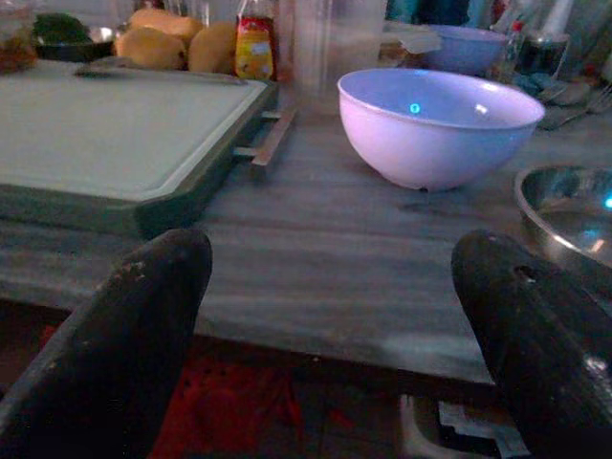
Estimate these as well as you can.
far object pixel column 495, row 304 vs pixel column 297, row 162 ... Pixel column 297, row 162
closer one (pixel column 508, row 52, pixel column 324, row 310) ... Pixel column 324, row 310
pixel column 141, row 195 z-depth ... 8.3 inches
